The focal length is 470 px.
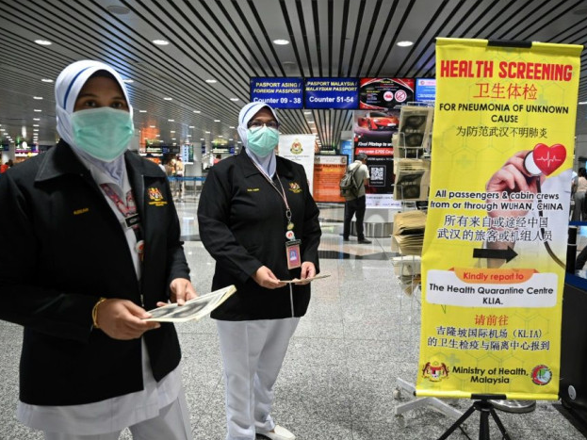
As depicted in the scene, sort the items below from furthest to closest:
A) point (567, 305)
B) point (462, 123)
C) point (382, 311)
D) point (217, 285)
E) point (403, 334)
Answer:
point (382, 311) → point (403, 334) → point (567, 305) → point (217, 285) → point (462, 123)

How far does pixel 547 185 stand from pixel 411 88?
24.6 feet

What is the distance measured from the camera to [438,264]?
202 cm

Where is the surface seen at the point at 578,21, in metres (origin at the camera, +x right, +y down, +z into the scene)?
(3.80, -2.66, 6.17)

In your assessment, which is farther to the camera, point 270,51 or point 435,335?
point 270,51

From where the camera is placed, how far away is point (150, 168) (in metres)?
1.48

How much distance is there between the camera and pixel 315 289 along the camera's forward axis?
222 inches

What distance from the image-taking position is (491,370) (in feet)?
6.76

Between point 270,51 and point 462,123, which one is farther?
point 270,51

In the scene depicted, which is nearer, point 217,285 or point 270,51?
point 217,285

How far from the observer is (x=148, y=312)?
4.01ft

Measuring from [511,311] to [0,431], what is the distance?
2.66m

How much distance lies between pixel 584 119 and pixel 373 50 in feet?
37.0

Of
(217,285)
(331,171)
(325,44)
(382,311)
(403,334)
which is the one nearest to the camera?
(217,285)

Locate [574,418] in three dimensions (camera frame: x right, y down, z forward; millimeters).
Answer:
(1649, 1168, 2712)

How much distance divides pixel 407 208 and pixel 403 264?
2.35 feet

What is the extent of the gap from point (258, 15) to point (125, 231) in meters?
5.93

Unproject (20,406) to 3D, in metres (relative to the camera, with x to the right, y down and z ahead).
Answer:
(-0.73, 0.50, 1.27)

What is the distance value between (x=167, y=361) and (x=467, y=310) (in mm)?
1298

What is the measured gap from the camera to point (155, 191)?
143 centimetres

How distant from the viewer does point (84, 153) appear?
4.26 feet

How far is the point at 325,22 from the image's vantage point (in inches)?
268

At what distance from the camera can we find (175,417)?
145 cm
